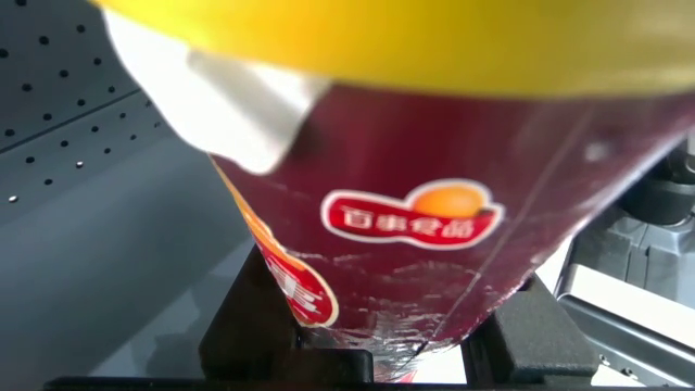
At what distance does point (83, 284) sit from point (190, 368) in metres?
0.10

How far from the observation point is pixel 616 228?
490 mm

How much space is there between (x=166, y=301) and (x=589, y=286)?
1.503ft

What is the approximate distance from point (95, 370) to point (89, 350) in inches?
0.52

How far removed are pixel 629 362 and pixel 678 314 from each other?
8.3cm

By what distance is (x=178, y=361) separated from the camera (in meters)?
0.21

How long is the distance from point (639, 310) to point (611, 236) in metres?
0.11

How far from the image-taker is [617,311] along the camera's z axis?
405 mm

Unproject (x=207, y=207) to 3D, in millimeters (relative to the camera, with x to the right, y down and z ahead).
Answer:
(-115, 7, 289)

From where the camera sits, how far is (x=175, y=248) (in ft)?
0.86

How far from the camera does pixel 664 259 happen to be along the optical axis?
1.493 ft

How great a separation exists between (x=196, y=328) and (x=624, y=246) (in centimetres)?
52.9

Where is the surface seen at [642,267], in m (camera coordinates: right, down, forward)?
(0.374, 0.086, 0.447)

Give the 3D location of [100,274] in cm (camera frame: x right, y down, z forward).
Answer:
(-17.1, 5.1, 24.1)

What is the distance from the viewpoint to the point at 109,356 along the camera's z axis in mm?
209

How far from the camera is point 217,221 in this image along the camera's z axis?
0.926 ft

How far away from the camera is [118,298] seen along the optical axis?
0.23 metres

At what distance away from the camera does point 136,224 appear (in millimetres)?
271
